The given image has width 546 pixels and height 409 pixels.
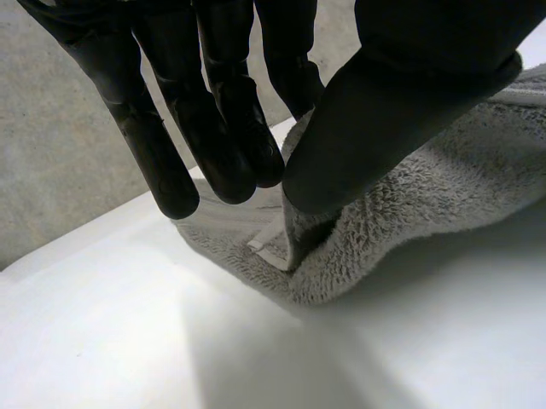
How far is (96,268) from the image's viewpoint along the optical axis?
421 millimetres

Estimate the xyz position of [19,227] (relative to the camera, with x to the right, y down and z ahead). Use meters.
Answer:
(-0.481, 0.039, 0.627)

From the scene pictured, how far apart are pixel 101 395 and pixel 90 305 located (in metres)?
0.142

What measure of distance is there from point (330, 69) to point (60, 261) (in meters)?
0.660

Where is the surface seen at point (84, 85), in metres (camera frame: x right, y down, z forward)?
(-0.342, -0.221, 0.601)

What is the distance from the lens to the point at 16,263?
2.012 feet

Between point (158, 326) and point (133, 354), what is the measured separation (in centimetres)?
2.6

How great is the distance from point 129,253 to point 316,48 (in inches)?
23.23

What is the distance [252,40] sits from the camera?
26.98 inches

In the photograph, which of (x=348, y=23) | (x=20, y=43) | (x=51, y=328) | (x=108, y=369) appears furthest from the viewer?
(x=348, y=23)

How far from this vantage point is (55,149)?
61.3 centimetres

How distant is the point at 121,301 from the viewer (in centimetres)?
32.0

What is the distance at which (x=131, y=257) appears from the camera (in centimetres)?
40.6

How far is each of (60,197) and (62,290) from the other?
0.991ft

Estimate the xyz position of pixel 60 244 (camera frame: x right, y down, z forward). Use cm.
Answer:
(-38.5, 6.8, 59.8)

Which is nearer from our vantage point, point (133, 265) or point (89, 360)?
point (89, 360)

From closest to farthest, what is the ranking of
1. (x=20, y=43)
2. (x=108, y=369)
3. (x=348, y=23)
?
(x=108, y=369), (x=20, y=43), (x=348, y=23)

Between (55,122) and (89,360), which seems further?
(55,122)

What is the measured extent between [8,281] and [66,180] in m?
0.202

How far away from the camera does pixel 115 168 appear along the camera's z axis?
2.160 feet

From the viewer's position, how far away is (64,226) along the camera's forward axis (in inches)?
25.68

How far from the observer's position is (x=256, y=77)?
2.329 ft
